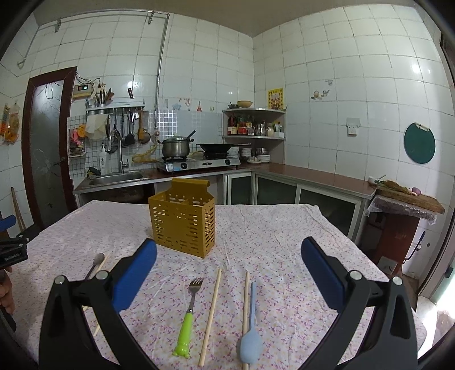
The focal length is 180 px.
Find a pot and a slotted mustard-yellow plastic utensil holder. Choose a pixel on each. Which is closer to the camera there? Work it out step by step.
Pot: at (176, 145), depth ≈ 139.9 cm
Slotted mustard-yellow plastic utensil holder: at (182, 212), depth ≈ 38.0 cm
Depths: 38.0 < 139.9
Answer: slotted mustard-yellow plastic utensil holder
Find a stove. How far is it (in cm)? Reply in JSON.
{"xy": [169, 166], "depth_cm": 128.0}
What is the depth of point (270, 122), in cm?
203.6
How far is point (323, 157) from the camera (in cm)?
161.2
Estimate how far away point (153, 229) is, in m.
0.424
